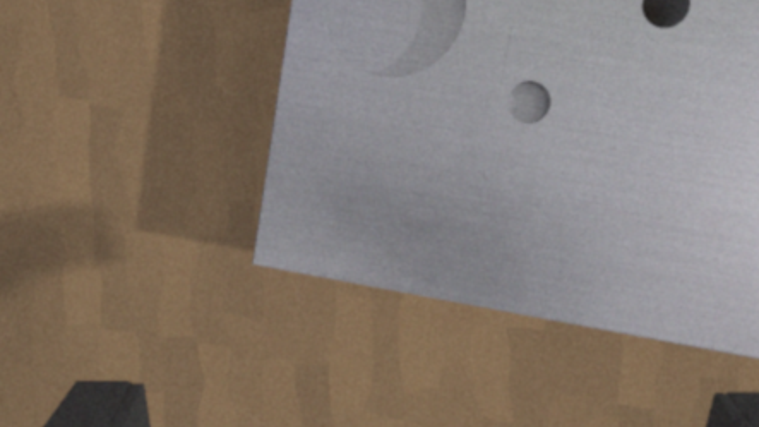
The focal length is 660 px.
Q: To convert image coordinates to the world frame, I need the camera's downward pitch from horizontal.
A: 83°
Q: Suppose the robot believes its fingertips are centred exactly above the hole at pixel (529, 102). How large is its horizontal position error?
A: 6.7 centimeters
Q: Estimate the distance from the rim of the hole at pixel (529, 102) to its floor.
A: 0.8 centimeters
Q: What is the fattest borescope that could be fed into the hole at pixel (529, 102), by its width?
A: 1.2 centimeters
